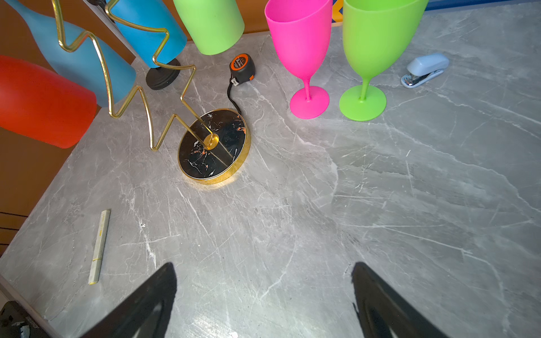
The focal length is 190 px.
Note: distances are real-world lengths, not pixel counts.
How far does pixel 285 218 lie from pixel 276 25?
0.244 metres

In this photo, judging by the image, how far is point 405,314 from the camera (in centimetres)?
6.5

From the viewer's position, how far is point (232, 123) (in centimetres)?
38.2

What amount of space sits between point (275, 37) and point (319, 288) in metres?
0.309

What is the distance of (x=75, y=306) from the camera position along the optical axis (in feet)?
1.132

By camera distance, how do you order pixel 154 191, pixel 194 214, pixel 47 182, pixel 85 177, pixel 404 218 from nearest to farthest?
pixel 404 218 < pixel 194 214 < pixel 154 191 < pixel 85 177 < pixel 47 182

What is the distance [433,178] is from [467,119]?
0.102 meters

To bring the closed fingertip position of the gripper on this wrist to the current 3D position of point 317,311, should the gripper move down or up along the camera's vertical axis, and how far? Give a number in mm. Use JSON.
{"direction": "down", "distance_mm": 120}

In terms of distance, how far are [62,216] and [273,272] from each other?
0.535 metres

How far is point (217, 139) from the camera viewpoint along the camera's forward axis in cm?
37.5

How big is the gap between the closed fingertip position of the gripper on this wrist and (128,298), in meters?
0.057

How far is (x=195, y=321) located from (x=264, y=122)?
12.87 inches

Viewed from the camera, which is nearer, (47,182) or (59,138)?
(59,138)

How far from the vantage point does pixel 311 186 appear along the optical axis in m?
0.303

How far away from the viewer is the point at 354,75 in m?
0.364

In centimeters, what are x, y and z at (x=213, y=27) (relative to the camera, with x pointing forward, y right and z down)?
(25.5, -6.9, -17.2)

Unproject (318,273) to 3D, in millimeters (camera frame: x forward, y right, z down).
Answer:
(252, 72, 135)

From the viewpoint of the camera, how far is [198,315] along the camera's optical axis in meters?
0.276

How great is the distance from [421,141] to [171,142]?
0.478 metres

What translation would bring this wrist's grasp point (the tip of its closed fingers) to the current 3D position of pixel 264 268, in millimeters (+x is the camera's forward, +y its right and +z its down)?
(180, -1, 89)

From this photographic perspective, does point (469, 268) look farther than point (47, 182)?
No

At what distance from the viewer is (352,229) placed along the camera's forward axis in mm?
261

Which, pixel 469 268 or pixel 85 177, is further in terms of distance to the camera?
pixel 85 177

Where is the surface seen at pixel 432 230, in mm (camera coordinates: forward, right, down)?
(235, 208, 76)

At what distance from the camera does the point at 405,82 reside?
12.61 inches

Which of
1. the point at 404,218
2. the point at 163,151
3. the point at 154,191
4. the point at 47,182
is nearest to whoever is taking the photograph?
the point at 404,218

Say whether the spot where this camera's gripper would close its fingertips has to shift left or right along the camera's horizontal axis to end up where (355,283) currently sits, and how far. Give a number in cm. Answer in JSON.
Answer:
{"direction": "right", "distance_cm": 4.6}
